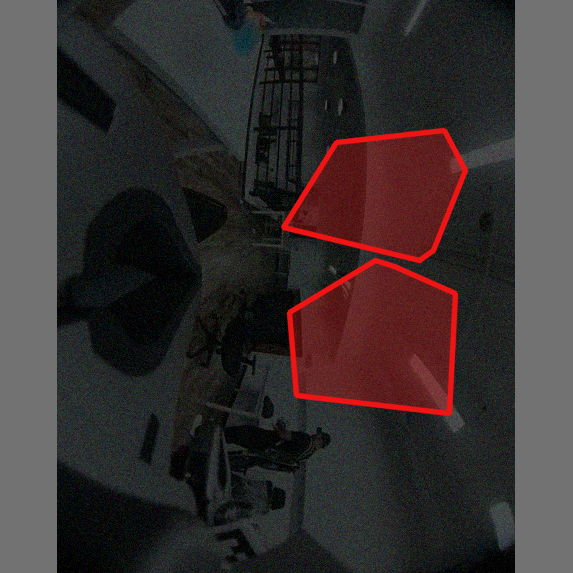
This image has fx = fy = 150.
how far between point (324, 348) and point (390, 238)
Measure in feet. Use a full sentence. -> The real-world distance between point (324, 348) and point (390, 238) is approximately 10.7 feet.
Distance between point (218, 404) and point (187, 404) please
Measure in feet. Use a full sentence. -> Point (218, 404) and point (187, 404) sit about 3.4 feet from each other.
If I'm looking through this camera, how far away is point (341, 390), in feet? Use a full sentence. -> The scene depth at point (341, 390) is 9.7 feet.
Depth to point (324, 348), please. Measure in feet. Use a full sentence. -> Point (324, 348) lies at roughly 13.9 feet from the camera.
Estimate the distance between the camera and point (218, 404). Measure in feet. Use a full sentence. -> Measured from the camera, point (218, 404) is 7.2 feet away.
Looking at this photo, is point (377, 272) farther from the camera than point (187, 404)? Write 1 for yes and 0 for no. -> 1
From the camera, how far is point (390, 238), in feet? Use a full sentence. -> Point (390, 238) lies at roughly 8.3 feet from the camera.
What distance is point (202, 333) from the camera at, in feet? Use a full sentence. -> The range from the camera to point (202, 333) is 5.6 feet.
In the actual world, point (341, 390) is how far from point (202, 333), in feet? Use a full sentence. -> The estimated distance from point (202, 333) to point (341, 390) is 9.9 feet.
